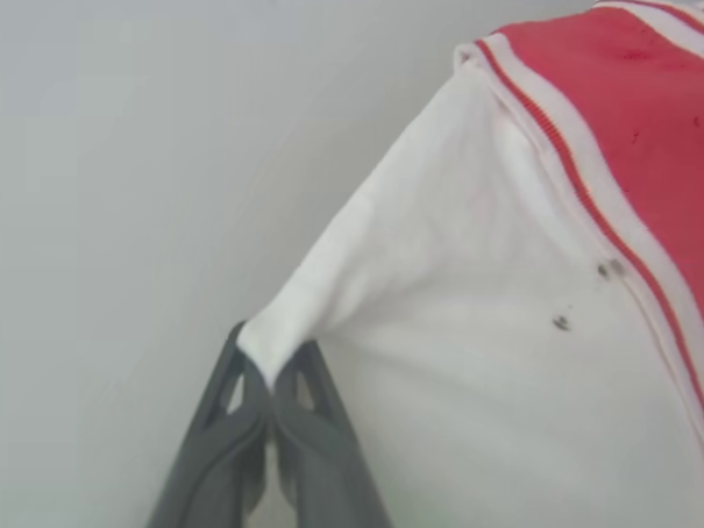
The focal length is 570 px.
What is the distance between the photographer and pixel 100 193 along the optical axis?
42.6 cm

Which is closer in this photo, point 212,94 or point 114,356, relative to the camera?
point 212,94

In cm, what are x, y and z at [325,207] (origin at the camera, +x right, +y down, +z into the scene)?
(-2.5, -5.0, 50.7)

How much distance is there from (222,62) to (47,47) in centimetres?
11.9

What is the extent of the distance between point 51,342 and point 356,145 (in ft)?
1.02

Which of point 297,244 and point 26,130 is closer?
point 26,130

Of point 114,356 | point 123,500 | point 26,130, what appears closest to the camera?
point 26,130

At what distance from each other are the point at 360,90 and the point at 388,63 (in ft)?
0.10

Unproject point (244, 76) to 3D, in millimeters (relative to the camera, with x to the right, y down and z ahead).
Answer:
(-80, -140, 426)

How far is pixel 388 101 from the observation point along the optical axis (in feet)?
1.57

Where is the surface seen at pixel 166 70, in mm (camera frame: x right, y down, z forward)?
(-132, -138, 403)

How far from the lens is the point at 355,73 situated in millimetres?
458

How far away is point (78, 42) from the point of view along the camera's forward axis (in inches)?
14.65

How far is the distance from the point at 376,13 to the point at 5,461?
1.720 ft

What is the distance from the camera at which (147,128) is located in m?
0.42

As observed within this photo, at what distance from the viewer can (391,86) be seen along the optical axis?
0.47m

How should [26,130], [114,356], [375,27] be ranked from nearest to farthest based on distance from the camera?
[26,130] → [375,27] → [114,356]

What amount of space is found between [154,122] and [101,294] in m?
0.15

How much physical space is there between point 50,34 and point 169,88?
0.275 ft

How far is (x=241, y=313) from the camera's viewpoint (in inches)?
20.71

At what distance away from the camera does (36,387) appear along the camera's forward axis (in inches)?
19.15

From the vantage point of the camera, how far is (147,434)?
0.56 meters

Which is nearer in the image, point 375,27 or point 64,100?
point 64,100
